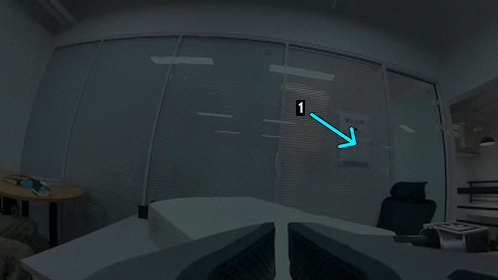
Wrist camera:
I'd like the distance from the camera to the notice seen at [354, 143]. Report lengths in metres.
Its depth is about 1.53 m.
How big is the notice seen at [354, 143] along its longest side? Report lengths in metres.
0.46 m end to end.
